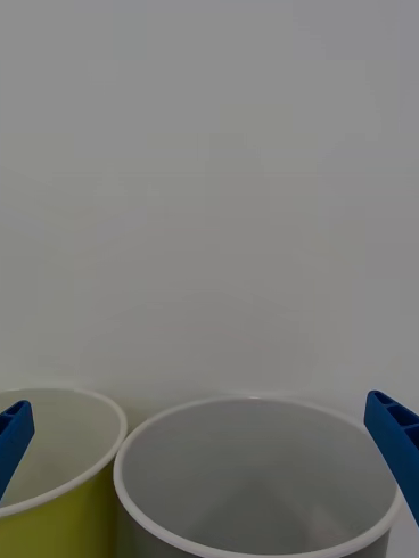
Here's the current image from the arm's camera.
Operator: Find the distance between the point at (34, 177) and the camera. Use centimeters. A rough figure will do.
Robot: 43 cm
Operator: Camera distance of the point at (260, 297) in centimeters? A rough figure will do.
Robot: 42 cm
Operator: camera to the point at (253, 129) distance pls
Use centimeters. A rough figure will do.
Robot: 40 cm
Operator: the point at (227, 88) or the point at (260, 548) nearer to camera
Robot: the point at (227, 88)
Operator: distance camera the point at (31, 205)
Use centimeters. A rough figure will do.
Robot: 43 cm
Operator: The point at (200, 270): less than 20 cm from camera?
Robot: nope
